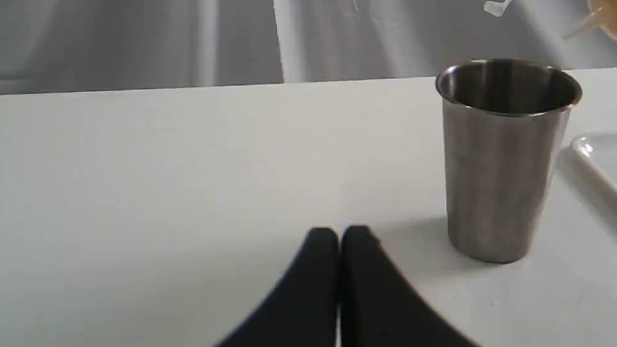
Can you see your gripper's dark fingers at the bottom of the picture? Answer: Yes, they're visible.
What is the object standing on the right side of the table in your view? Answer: It is a metal cup.
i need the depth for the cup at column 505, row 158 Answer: 0.325 metres.
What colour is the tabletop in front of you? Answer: White.
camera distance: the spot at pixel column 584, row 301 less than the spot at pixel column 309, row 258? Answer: No.
